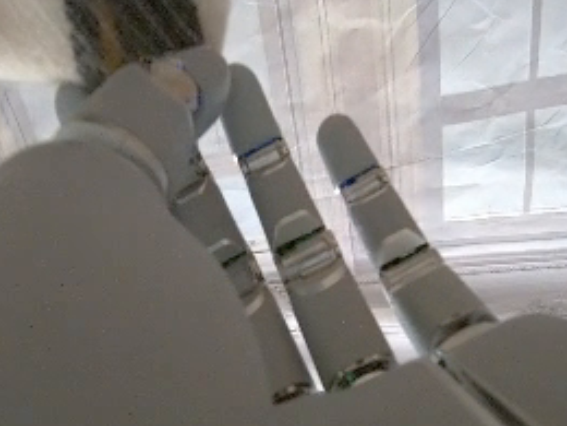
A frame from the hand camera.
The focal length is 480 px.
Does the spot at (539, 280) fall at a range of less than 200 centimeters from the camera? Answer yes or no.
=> Yes.
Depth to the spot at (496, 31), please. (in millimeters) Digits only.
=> 553
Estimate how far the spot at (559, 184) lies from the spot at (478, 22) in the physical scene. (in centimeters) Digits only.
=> 18.9
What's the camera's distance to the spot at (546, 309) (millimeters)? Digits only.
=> 650
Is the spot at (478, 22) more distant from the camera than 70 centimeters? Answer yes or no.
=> No.
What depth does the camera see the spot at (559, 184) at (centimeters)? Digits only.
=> 59.1
